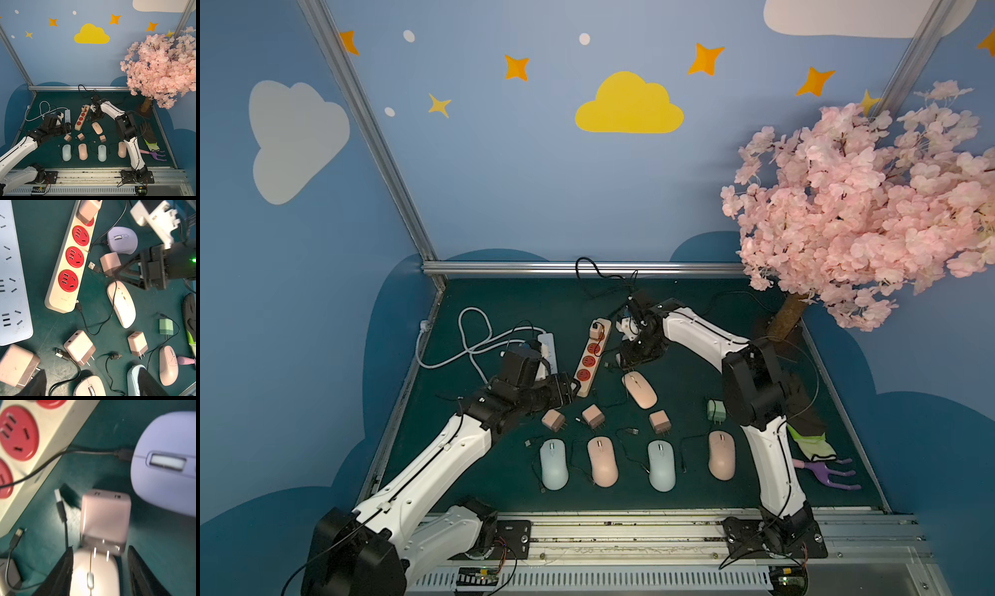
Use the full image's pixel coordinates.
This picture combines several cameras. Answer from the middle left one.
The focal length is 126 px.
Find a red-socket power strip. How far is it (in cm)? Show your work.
Position in the image: (70, 258)
Edge pixels: (62, 245), (87, 253)
Span in the image = √((87 − 62)² + (253 − 245)²) = 26 px
Physical span ≈ 4.9 cm
Distance = focal length × physical span / span in the image = 126 × 4.9 / 26 = 23.7 cm
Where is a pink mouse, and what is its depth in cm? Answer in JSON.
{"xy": [90, 389], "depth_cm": 22.0}
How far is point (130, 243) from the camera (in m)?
0.307
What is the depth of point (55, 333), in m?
0.220
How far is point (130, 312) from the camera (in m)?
0.297
